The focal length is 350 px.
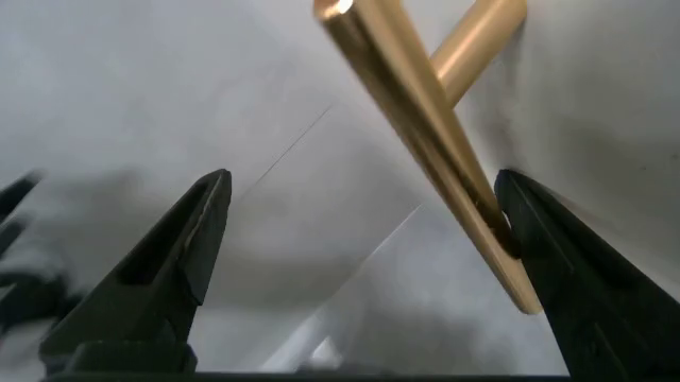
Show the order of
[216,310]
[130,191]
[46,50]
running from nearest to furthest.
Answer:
[46,50]
[130,191]
[216,310]

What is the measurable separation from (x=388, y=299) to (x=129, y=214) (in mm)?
558

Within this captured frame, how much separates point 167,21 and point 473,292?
69.5cm

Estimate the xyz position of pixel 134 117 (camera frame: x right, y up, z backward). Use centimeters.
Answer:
(-28.1, 10.0, -47.9)

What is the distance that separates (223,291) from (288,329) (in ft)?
0.776

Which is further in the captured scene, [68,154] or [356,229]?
[356,229]

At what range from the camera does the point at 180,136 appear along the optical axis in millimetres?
516

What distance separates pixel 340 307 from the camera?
2.854 ft

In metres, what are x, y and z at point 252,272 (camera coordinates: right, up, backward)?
(-0.179, -0.172, -0.723)

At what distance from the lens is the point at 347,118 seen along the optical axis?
0.609 m

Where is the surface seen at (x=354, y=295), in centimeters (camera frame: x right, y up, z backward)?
(3.9, -26.3, -86.2)

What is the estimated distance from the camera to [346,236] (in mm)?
782

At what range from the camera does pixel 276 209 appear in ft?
2.177

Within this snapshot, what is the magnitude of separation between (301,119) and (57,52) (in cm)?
32.0

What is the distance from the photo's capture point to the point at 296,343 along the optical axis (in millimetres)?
896

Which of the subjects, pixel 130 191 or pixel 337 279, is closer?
pixel 130 191

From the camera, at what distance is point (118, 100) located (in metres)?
0.459

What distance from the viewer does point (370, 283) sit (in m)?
0.851

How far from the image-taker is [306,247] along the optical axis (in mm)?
751

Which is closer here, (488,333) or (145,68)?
(145,68)

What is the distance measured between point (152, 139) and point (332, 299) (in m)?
0.580

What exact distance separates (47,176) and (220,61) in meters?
0.289

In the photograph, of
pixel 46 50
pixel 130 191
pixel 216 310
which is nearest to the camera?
pixel 46 50
